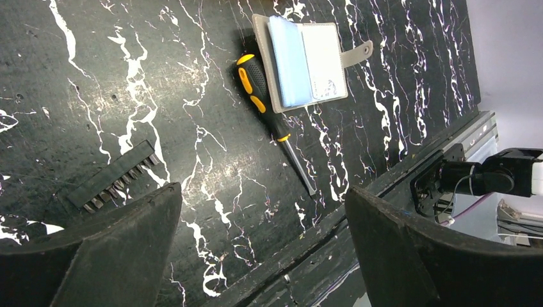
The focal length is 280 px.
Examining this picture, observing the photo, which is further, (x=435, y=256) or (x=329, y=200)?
(x=329, y=200)

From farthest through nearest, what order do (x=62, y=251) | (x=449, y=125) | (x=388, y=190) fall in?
(x=449, y=125)
(x=388, y=190)
(x=62, y=251)

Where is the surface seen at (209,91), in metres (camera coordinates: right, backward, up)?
(-0.060, -0.291, 0.068)

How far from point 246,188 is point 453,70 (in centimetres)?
54.1

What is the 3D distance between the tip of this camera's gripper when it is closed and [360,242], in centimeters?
5.5

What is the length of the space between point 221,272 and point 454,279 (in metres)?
0.276

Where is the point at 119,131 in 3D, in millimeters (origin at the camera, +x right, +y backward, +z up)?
(-132, -246, 22)

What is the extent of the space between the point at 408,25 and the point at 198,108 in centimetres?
42.3

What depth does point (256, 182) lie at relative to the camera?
0.325 metres

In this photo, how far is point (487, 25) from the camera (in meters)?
0.608

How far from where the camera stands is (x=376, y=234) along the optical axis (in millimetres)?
108

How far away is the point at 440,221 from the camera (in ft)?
1.820

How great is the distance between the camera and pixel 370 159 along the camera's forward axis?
43.7cm

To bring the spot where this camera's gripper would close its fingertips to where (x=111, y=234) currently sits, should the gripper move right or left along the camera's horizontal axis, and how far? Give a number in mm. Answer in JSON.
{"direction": "left", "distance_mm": 44}

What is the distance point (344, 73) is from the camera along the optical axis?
40.1 cm

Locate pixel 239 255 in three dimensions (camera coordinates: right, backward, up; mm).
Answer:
(-30, -315, -113)

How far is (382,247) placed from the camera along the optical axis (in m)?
0.103

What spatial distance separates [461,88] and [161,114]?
63.9 centimetres

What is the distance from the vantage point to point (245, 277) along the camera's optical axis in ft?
1.052

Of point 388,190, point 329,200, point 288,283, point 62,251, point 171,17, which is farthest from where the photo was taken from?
point 388,190

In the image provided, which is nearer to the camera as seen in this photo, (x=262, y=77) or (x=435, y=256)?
(x=435, y=256)

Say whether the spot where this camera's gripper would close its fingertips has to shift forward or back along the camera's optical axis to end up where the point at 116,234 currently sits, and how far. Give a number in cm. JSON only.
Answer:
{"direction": "back", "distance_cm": 6.4}

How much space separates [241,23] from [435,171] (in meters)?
0.456

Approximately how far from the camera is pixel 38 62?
8.46 inches

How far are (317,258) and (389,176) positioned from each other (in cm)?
19.3

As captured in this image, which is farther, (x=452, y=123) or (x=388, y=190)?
(x=452, y=123)

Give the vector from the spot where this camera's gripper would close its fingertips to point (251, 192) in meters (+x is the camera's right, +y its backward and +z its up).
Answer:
(-0.015, -0.171, -0.025)
